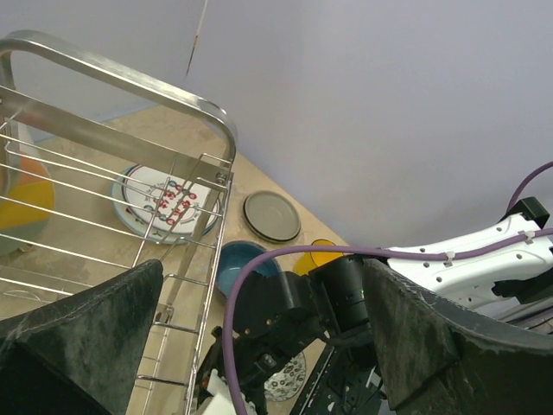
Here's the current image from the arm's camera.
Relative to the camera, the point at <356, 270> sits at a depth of 34 cm.
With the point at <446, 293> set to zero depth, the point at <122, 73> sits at -9 cm.
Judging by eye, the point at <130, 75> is 26 cm from the camera.
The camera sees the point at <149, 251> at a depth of 63 cm.
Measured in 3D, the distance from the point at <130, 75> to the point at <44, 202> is 31 cm.
